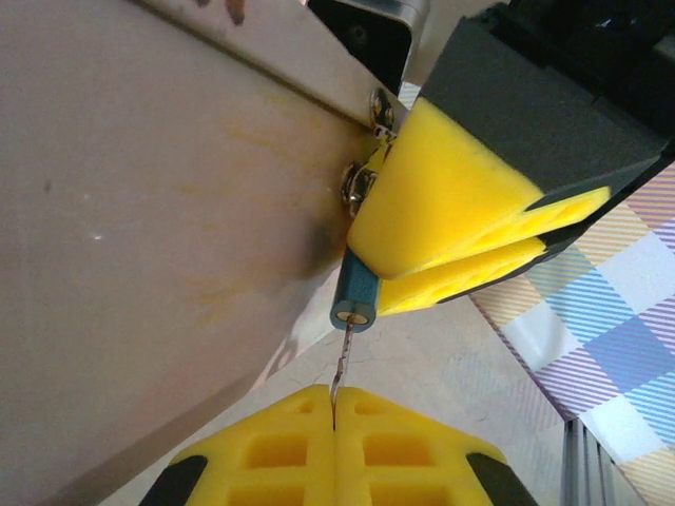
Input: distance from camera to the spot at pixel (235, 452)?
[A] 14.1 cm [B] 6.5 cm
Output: [B]
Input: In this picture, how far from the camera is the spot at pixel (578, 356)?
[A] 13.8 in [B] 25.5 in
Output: [B]
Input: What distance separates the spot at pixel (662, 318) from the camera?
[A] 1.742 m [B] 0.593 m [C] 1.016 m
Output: [B]
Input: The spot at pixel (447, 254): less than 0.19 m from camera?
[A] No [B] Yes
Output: [B]
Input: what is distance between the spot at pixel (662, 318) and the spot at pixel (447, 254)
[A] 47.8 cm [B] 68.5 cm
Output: [B]
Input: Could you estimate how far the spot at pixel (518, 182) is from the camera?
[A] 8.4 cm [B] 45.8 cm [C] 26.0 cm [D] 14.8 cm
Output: [A]
